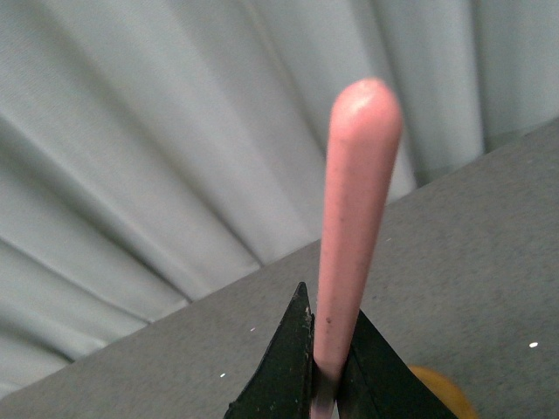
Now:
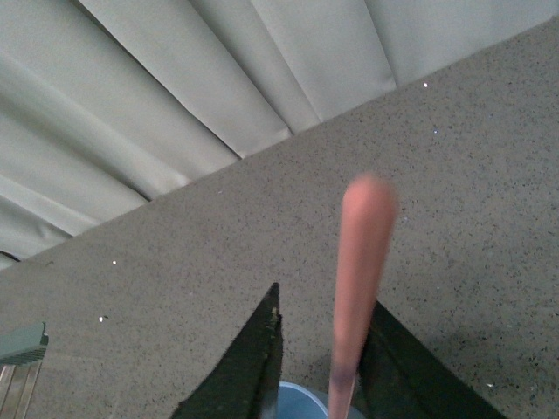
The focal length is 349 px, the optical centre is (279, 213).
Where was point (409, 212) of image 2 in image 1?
hidden
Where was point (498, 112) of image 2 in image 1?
[315, 294]
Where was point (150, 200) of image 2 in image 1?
[73, 361]
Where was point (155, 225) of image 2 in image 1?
[73, 388]
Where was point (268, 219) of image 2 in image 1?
[166, 380]
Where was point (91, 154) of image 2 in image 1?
[18, 330]
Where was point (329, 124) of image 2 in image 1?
[215, 296]
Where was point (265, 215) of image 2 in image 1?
[164, 376]
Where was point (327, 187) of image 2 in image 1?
[209, 351]
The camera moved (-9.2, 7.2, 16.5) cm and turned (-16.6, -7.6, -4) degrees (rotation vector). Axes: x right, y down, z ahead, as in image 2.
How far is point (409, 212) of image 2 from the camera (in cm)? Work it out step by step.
Same point in image 1: hidden, so can't triangulate
Depth by eye ~ 32.4 cm
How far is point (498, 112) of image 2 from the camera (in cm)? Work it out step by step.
Same point in image 1: (315, 294)
Lens distortion: small
Without the rotation = (315, 294) rotated by (16.6, 7.6, 4) degrees = (359, 196)
Disparity in x = 359 - 498 = -139 px
Pixels from centre = 359 - 279 = 80 px
Depth = (focal length * move right - pixels from centre * move ahead) / disparity = (349 * (-9.2) - 80 * 16.5) / (-139) = (-3210.8 - 1320) / (-139) = -4530.8 / (-139) = 32.6 cm
